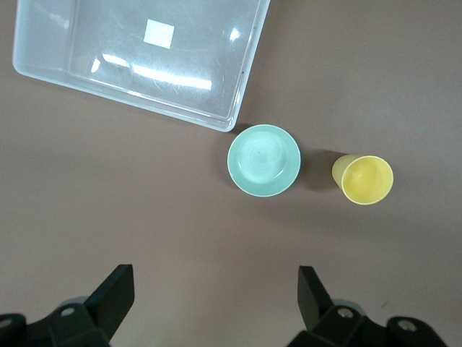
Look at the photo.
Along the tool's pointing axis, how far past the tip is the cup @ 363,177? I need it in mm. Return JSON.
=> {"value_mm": 324}
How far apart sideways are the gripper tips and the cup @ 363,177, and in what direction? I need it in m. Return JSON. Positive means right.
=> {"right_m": 0.236}
